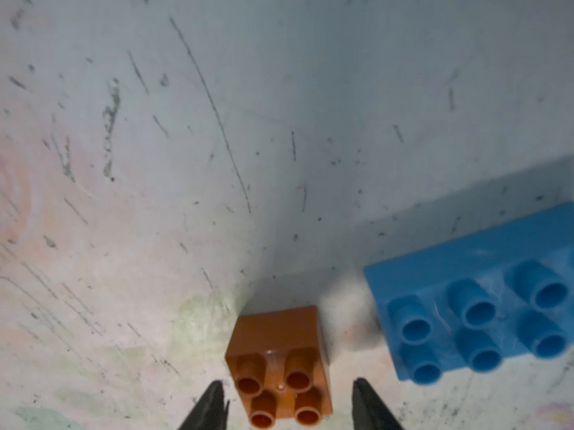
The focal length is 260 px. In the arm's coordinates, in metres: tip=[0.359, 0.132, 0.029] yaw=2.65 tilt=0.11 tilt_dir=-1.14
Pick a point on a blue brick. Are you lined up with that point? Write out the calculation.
Blue brick: pixel (512, 289)
Where the gripper would land: (284, 389)
Error right in the image ≈ 0.064 m
Error up in the image ≈ 0.044 m
Image right, in the arm's axes = (cos(yaw), sin(yaw)) = (cos(2.65), sin(2.65)) = (-0.882, 0.472)
Image up, in the arm's axes = (-sin(yaw), cos(yaw)) = (-0.472, -0.882)
Move = error right * image right + error up * image up = 0.064 * (-0.882, 0.472) + 0.044 * (-0.472, -0.882) = (-0.077, -0.009) m
New position = tip + move = (0.359, 0.132) + (-0.077, -0.009) = (0.282, 0.123) m
Distance to move = sqrt((-0.077)^2 + (-0.009)^2) = 0.078 m
Lined up (within 0.02 m)? 0.078 >= 0.02, so no
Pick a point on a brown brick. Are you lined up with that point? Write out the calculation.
Brown brick: pixel (277, 335)
Where the gripper would land: (284, 389)
Error right in the image ≈ -0.002 m
Error up in the image ≈ 0.021 m
Image right, in the arm's axes = (cos(yaw), sin(yaw)) = (cos(2.65), sin(2.65)) = (-0.882, 0.472)
Image up, in the arm's axes = (-sin(yaw), cos(yaw)) = (-0.472, -0.882)
Move = error right * image right + error up * image up = -0.002 * (-0.882, 0.472) + 0.021 * (-0.472, -0.882) = (-0.008, -0.019) m
New position = tip + move = (0.359, 0.132) + (-0.008, -0.019) = (0.351, 0.113) m
Distance to move = sqrt((-0.008)^2 + (-0.019)^2) = 0.021 m
Lined up (within 0.02 m)? 0.021 >= 0.02, so no
